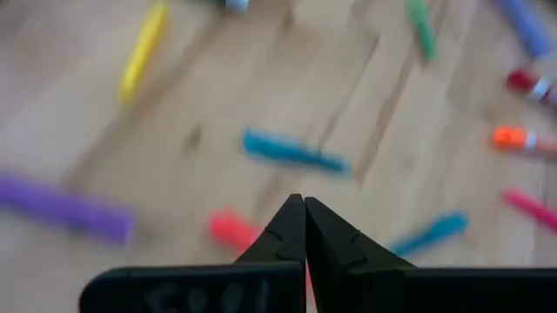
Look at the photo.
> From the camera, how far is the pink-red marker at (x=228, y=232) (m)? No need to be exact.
0.17 metres, roughly.
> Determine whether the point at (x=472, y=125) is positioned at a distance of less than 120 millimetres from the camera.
no
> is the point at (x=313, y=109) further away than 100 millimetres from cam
yes
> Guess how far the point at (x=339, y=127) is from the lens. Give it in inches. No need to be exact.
That's 9 inches.
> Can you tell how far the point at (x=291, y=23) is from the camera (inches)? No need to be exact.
It's about 10 inches away.
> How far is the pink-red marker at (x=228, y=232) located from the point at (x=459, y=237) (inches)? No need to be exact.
Looks like 8 inches.
